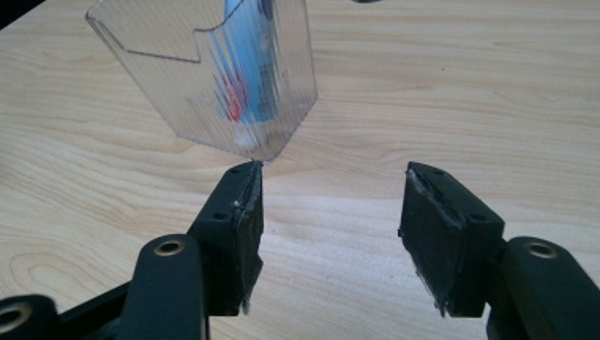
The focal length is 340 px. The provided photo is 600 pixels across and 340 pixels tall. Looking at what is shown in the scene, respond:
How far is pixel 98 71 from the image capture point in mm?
388

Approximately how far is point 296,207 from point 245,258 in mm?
140

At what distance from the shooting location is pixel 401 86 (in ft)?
0.886

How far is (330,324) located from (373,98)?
0.170 meters

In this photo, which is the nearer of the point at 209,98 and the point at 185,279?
the point at 185,279

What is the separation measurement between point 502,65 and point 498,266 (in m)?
0.245

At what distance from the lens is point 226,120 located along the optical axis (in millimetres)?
226

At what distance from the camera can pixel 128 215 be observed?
0.245 meters

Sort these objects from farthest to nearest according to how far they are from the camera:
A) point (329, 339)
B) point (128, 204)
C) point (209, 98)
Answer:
point (128, 204) → point (209, 98) → point (329, 339)

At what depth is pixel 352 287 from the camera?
181mm

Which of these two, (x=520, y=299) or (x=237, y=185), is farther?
(x=237, y=185)

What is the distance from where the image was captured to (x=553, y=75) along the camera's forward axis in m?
0.245

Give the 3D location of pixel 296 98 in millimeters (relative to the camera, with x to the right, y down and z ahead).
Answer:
(-3, -51, 247)

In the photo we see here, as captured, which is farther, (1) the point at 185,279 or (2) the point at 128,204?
(2) the point at 128,204

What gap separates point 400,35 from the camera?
31.3 cm

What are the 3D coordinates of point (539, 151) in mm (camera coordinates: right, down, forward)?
(147, -12, 208)

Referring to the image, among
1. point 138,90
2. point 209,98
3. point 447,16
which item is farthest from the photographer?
point 138,90

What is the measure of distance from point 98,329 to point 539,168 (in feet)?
0.750

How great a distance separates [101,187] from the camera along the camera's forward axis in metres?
0.269

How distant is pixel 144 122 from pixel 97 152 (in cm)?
4.7

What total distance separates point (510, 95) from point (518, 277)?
0.221 m

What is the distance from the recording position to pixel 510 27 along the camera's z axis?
28.9cm

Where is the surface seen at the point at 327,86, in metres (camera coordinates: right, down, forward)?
(0.023, -0.070, 0.289)
